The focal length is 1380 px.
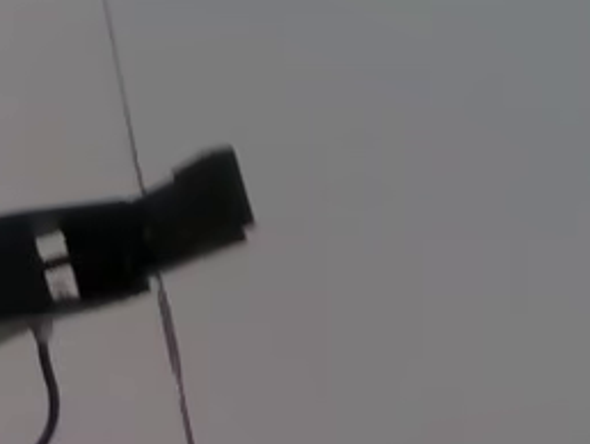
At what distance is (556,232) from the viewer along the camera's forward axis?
81.4 centimetres

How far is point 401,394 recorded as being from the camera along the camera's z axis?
0.81 metres

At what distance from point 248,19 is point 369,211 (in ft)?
0.41

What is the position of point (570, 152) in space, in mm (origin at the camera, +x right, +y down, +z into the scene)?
(153, -38, 811)

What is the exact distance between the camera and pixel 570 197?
2.669ft

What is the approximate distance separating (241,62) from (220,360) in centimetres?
16.6

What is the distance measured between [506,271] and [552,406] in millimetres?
85

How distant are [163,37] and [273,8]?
0.06 m

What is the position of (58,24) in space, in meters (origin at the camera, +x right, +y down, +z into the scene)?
(-0.127, -0.107, 0.750)

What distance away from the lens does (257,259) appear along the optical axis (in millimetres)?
783

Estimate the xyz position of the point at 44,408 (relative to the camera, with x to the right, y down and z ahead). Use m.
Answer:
(-0.141, 0.105, 0.769)

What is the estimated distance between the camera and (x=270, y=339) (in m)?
0.79

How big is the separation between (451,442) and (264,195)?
183 mm

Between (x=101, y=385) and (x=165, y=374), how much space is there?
3.7 cm

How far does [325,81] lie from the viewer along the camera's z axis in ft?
2.56

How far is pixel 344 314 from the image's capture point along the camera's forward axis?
2.612 ft

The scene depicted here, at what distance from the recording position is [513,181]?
807mm

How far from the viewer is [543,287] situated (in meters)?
0.82
